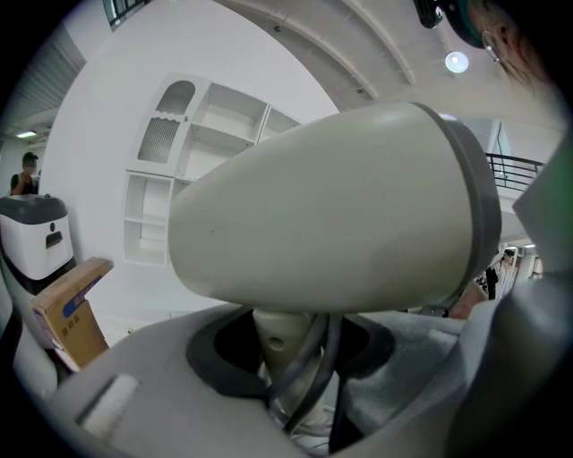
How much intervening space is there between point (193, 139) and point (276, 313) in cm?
107.9

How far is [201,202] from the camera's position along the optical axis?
0.057 meters

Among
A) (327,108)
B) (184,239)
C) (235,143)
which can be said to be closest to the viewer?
(184,239)

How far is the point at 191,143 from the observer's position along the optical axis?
0.651m

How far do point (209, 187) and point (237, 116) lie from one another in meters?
1.188

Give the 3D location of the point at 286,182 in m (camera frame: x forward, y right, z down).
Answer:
(0.040, 0.000, -0.015)

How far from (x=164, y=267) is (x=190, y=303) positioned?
1.111 feet

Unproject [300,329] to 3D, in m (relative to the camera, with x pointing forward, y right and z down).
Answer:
(0.059, 0.006, 0.050)

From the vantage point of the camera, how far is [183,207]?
64mm

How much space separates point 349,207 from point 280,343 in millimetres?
79

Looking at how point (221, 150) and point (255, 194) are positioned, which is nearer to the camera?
point (255, 194)

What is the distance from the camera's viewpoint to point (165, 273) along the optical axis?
548 millimetres

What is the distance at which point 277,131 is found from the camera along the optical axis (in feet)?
3.229

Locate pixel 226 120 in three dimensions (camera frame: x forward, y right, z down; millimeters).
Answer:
(773, -458, -823)

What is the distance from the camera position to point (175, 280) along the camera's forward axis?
53.3 cm

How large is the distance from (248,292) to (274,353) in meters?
0.051

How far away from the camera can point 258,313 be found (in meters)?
0.064

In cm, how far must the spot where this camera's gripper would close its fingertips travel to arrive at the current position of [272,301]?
6.6

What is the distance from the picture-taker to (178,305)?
1.374 ft

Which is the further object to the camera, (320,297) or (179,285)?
(179,285)

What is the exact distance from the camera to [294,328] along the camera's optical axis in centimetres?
5.9

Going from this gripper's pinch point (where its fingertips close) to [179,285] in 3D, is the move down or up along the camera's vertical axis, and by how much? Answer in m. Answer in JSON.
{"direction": "down", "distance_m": 0.203}

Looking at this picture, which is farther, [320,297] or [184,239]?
[184,239]

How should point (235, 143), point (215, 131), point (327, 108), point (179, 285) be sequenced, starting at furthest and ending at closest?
1. point (327, 108)
2. point (235, 143)
3. point (215, 131)
4. point (179, 285)

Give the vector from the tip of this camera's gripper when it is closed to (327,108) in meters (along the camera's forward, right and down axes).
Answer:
(1.088, 0.437, -1.471)

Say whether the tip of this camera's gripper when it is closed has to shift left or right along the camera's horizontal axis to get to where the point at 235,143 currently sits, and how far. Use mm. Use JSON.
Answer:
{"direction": "left", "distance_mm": 346}
